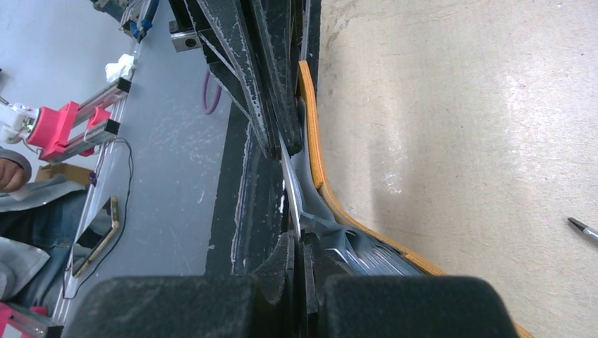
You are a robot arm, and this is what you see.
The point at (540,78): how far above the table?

0.0 centimeters

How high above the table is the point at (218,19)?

18.5 centimeters

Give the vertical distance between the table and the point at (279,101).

15.4 centimeters

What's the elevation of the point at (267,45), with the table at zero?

16.8 centimeters

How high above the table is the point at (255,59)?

16.8 centimeters

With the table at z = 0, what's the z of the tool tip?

12.2 centimeters

